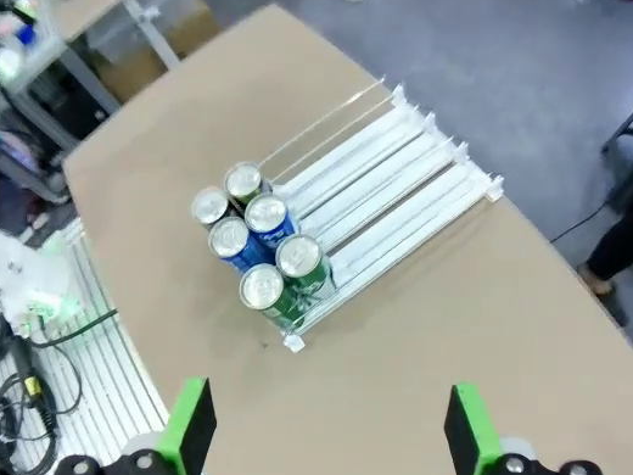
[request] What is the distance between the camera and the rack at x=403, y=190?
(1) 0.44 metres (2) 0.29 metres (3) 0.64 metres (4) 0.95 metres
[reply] (3) 0.64 metres
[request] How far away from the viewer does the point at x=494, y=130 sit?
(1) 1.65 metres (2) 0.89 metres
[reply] (1) 1.65 metres
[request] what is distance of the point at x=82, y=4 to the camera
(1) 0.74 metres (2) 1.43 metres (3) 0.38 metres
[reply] (2) 1.43 metres
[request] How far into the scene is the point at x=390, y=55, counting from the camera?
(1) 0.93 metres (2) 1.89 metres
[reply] (2) 1.89 metres
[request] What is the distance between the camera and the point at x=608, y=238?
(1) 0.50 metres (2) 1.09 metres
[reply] (2) 1.09 metres
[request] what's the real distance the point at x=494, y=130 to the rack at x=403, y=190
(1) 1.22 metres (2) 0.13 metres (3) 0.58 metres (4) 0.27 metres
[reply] (1) 1.22 metres
